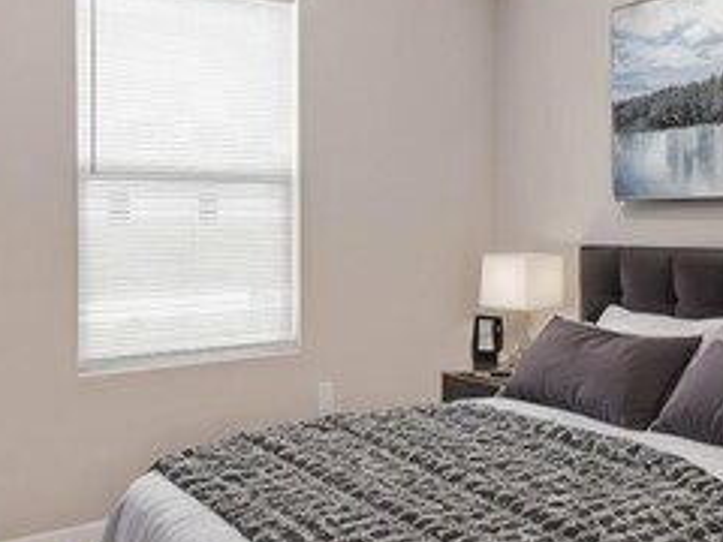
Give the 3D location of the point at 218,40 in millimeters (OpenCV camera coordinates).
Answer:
(-627, -1031, 3767)

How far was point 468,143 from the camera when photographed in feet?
14.8

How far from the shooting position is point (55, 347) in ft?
11.2

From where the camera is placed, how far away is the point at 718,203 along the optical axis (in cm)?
340

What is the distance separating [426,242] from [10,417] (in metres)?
2.08

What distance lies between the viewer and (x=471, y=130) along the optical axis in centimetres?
450

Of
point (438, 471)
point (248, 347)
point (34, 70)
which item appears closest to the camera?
point (438, 471)

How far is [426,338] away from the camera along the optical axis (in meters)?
4.43

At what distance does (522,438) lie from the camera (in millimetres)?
2709

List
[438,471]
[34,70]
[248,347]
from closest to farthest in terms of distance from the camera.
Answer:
1. [438,471]
2. [34,70]
3. [248,347]

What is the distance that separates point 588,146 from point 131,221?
2110mm

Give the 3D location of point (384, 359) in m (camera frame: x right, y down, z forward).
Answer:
(0.12, 0.43, 4.29)

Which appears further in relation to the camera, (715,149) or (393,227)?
(393,227)

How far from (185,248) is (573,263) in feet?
6.00

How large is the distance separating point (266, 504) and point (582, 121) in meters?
2.58

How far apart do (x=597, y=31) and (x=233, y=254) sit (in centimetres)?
198

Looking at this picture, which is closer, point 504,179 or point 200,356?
point 200,356

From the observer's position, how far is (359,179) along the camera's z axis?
415 centimetres

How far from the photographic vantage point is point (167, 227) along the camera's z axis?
12.2 ft

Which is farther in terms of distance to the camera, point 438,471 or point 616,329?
point 616,329

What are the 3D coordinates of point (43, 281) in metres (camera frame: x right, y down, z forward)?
(-1.22, 0.03, 3.37)

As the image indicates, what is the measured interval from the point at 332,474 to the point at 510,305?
1.79 metres

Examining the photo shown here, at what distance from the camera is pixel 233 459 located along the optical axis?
2587 millimetres
